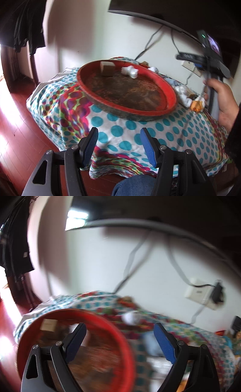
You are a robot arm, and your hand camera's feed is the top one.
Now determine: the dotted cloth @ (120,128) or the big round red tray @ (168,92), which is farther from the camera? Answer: The big round red tray
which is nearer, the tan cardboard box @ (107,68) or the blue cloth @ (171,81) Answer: The tan cardboard box
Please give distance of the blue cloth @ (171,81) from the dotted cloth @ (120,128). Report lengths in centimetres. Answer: 34.0cm
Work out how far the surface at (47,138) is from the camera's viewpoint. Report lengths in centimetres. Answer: 60.8cm
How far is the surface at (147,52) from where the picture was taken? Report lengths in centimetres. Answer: 49.3cm
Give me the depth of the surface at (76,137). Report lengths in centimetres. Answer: 26.5cm
